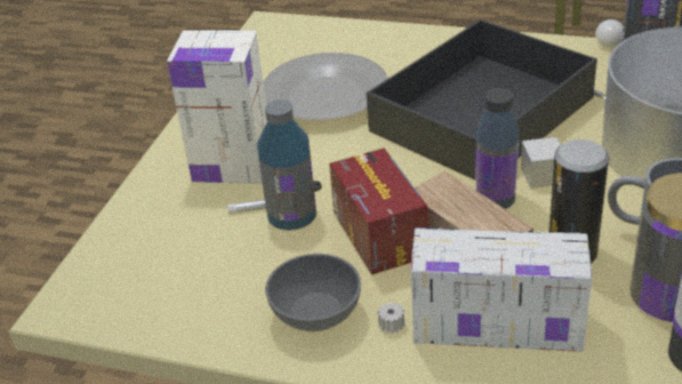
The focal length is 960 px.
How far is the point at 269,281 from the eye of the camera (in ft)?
3.208

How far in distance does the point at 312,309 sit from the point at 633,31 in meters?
0.591

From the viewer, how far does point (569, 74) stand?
127.7cm

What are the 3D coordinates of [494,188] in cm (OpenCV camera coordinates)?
(17.2, -0.5, 108.3)

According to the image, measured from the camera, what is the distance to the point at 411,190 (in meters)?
1.023

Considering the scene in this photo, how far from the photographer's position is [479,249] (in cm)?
90.8

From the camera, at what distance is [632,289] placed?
96.7cm

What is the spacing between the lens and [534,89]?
1.293 metres

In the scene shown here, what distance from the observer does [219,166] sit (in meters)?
1.163

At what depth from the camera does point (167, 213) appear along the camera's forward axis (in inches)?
44.89

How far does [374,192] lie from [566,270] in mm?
234

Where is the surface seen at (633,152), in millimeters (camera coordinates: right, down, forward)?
(333, -45, 1099)

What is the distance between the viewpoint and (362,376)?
92.2 centimetres

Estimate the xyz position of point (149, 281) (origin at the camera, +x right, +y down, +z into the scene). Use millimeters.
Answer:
(-209, 97, 1047)
